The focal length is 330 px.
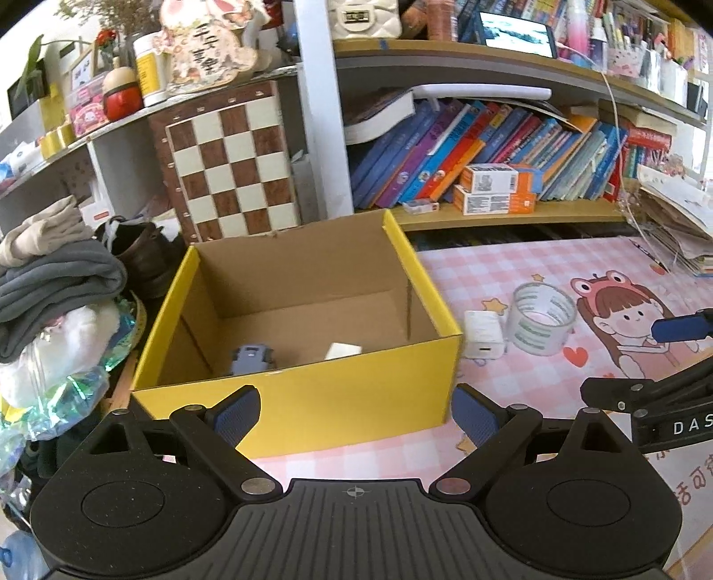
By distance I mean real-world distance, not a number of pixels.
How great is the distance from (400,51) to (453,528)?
1.718 feet

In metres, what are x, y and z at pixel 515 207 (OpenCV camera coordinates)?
(0.279, -0.179, 0.522)

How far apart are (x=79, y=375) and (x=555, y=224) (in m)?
0.955

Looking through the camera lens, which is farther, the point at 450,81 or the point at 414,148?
the point at 450,81

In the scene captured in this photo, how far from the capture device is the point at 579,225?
67.7cm

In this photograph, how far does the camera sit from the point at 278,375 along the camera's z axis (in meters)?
0.209

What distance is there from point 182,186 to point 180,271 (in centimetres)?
10.6

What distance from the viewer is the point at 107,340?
12.32 inches

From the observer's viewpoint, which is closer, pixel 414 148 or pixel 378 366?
pixel 378 366

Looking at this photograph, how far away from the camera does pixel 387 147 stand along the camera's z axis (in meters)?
0.504

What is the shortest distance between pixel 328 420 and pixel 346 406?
22 millimetres

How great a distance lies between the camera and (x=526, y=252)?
50.3 centimetres

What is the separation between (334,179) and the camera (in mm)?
440

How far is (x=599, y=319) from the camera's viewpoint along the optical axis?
36.4 centimetres

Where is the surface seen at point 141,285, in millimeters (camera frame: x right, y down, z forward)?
(-292, -31, 381)

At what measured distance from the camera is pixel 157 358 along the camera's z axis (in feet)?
0.768

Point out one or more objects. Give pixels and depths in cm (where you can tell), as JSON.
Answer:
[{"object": "clear tape roll", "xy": [543, 317]}, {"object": "white block", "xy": [342, 350]}, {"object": "chessboard", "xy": [231, 169], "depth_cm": 32.6}, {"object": "white charger", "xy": [482, 333], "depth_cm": 33.5}, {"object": "yellow cardboard box", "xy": [312, 402], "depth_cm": 23.0}, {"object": "grey toy car", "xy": [251, 359], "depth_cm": 30.5}]
